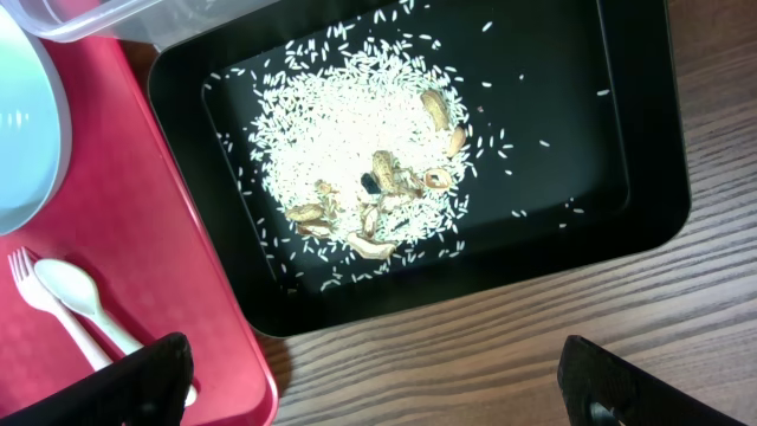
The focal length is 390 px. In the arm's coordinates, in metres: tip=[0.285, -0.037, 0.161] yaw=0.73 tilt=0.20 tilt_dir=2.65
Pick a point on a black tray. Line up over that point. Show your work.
Black tray: at (584, 46)
Spot straight below the gripper: (393, 206)
Offset right in the picture ~ 0.111 m
Offset up in the picture ~ 0.098 m
Picture right, in the arm's axes = (cos(yaw), sin(yaw)) = (cos(0.73), sin(0.73)) = (0.745, 0.667)
Picture up, in the arm's axes = (-sin(yaw), cos(yaw)) = (-0.667, 0.745)
Move = offset right * picture right + offset up * picture up = 0.111 * (0.745, 0.667) + 0.098 * (-0.667, 0.745) = (0.017, 0.147) m
Target = tip + move = (0.285, -0.037) + (0.017, 0.147) = (0.302, 0.110) m
Distance to move = sqrt(0.017**2 + 0.147**2) = 0.148 m
Lined up already (within 0.02 m)? 0.148 >= 0.02, so no
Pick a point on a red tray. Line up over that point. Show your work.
Red tray: at (120, 225)
Spot straight below the gripper: (393, 206)
Offset right in the picture ~ -0.204 m
Offset up in the picture ~ -0.020 m
Picture right, in the arm's axes = (cos(yaw), sin(yaw)) = (cos(0.73), sin(0.73)) = (0.745, 0.667)
Picture up, in the arm's axes = (-sin(yaw), cos(yaw)) = (-0.667, 0.745)
Move = offset right * picture right + offset up * picture up = -0.204 * (0.745, 0.667) + (-0.020) * (-0.667, 0.745) = (-0.139, -0.151) m
Target = tip + move = (0.285, -0.037) + (-0.139, -0.151) = (0.146, -0.188) m
Distance to move = sqrt((-0.139)**2 + (-0.151)**2) = 0.205 m
Lined up already (within 0.02 m)? 0.205 >= 0.02, so no
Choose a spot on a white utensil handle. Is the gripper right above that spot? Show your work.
White utensil handle: at (92, 353)
Spot straight below the gripper: (393, 206)
Offset right in the picture ~ -0.242 m
Offset up in the picture ~ -0.127 m
Picture right, in the arm's axes = (cos(yaw), sin(yaw)) = (cos(0.73), sin(0.73)) = (0.745, 0.667)
Picture up, in the arm's axes = (-sin(yaw), cos(yaw)) = (-0.667, 0.745)
Move = offset right * picture right + offset up * picture up = -0.242 * (0.745, 0.667) + (-0.127) * (-0.667, 0.745) = (-0.096, -0.256) m
Target = tip + move = (0.285, -0.037) + (-0.096, -0.256) = (0.189, -0.293) m
Distance to move = sqrt((-0.096)**2 + (-0.256)**2) = 0.273 m
Lined up (within 0.02 m)? 0.273 >= 0.02, so no
